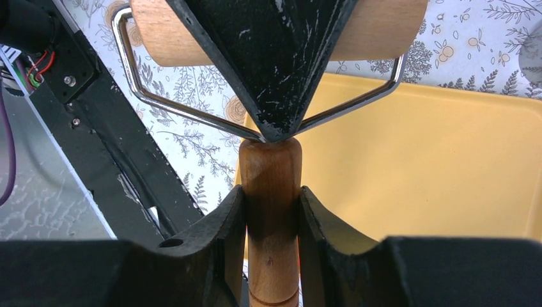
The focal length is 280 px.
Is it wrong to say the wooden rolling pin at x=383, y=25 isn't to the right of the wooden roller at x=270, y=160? Yes
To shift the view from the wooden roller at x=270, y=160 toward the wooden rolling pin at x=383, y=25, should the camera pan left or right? Right
